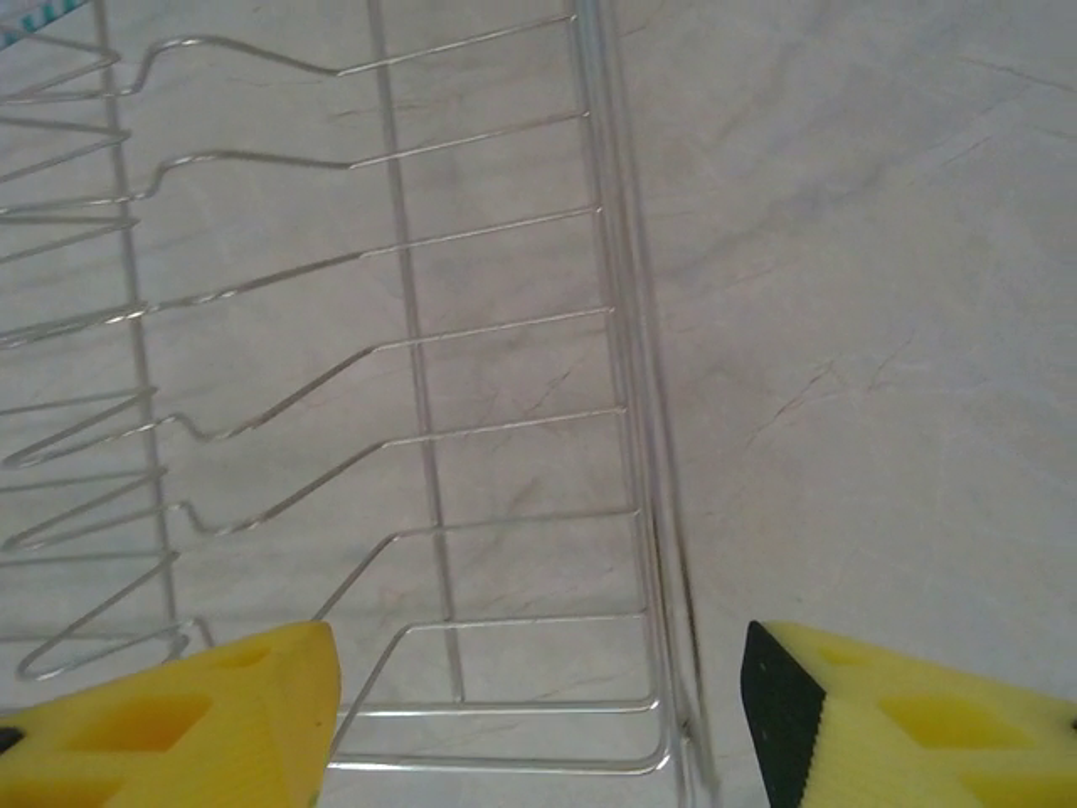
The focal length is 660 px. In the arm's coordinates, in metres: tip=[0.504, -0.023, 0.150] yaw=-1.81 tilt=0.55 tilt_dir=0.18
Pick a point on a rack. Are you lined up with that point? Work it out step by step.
Rack: pixel (88, 453)
Where the gripper would land: (635, 527)
Gap right in the image ≈ -0.231 m
Gap up in the image ≈ 0.025 m
Image right, in the arm's axes = (cos(yaw), sin(yaw)) = (cos(-1.81), sin(-1.81)) = (-0.237, -0.972)
Image up, in the arm's axes = (-sin(yaw), cos(yaw)) = (0.972, -0.237)
Move = gap right * image right + gap up * image up = -0.231 * (-0.237, -0.972) + 0.025 * (0.972, -0.237) = (0.079, 0.219) m
New position = tip + move = (0.504, -0.023) + (0.079, 0.219) = (0.583, 0.196) m
Length of the move = sqrt(0.079^2 + 0.219^2) = 0.233 m
Lined up (within 0.02 m)? 0.233 >= 0.02, so no
